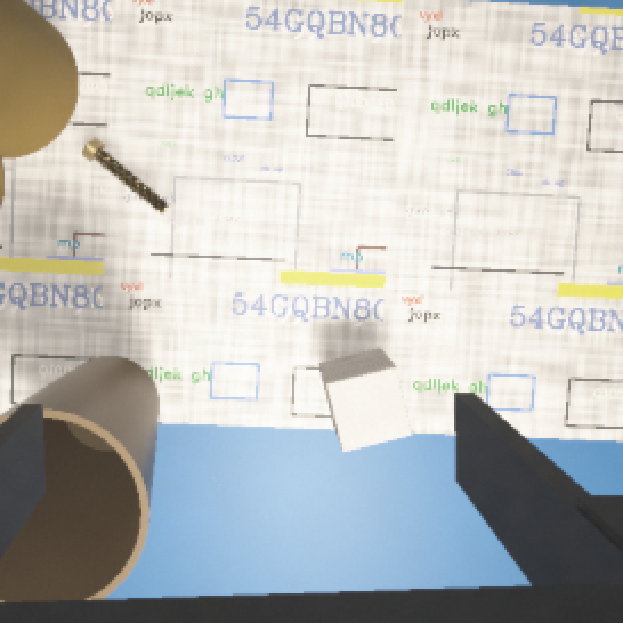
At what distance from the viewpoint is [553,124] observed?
33.4cm

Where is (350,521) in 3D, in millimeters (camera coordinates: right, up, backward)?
(20, -115, -369)

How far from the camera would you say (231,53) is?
306 millimetres

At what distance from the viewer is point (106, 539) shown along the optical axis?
0.879ft

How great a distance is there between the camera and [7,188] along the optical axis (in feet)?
1.009

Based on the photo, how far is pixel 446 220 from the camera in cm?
33.8

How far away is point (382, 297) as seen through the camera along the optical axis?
343 mm

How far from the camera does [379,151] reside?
326 millimetres

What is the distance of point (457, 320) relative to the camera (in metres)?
0.351
